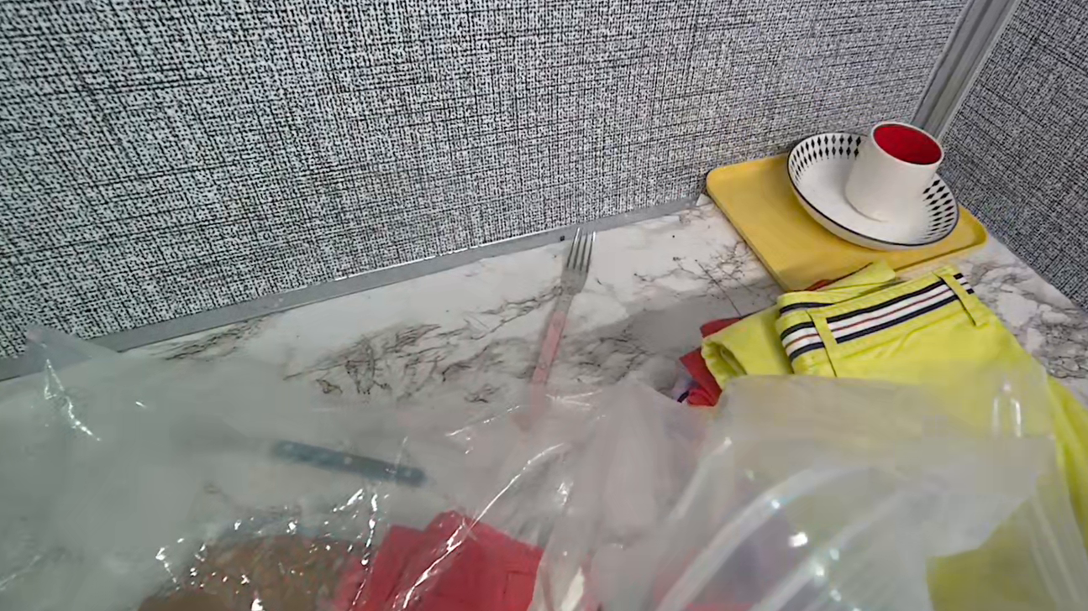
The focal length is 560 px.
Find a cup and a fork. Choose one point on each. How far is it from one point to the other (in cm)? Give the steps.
Cup: pixel (898, 157), depth ≈ 66.3 cm
Fork: pixel (579, 251), depth ≈ 59.1 cm
Gap in the image plane ≈ 38.8 cm
Depth gap = 66.3 - 59.1 = 7.2 cm
Total distance = sqrt(gap in the image plane^2 + depth gap^2) = sqrt(38.8^2 + 7.2^2) = 39.5 cm
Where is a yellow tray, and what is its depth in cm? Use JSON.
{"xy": [803, 254], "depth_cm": 61.8}
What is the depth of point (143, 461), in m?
0.40
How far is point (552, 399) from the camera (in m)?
0.47
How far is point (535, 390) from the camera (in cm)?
47.8
